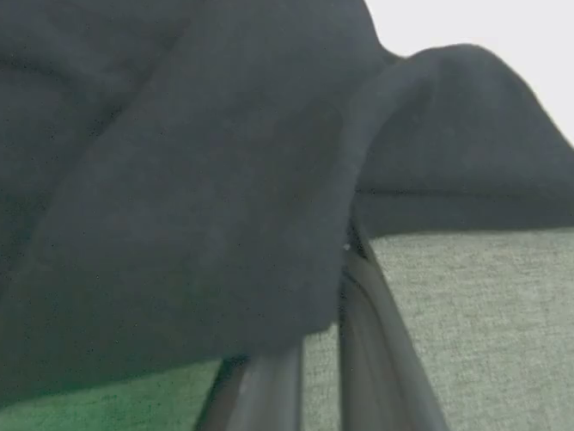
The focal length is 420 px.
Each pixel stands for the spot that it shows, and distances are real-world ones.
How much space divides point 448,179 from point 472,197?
14 millimetres

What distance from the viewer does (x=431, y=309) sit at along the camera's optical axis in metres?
0.126

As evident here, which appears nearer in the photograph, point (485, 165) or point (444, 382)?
point (444, 382)

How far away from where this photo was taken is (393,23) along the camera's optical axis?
0.161m

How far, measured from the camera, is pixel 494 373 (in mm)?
126

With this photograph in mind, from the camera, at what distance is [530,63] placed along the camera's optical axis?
17.3 centimetres

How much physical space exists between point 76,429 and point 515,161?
0.150m

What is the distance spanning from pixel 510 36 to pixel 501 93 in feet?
0.154

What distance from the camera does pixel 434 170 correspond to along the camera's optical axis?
0.136 m

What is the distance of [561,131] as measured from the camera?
6.35 inches

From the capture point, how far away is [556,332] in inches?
5.41

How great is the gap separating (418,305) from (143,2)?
0.406ft

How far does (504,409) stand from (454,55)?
115 millimetres

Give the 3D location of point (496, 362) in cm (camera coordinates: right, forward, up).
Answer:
(6.2, 12.7, -4.3)

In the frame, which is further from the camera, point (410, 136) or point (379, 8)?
point (379, 8)

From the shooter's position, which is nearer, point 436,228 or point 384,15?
point 436,228

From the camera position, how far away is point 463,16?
0.174 meters

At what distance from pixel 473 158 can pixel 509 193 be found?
0.77 inches

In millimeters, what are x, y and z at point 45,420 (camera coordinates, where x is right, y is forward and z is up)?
(-51, 95, -43)

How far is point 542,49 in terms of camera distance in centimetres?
18.0

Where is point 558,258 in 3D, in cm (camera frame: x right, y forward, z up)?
(9.6, 14.7, -1.5)
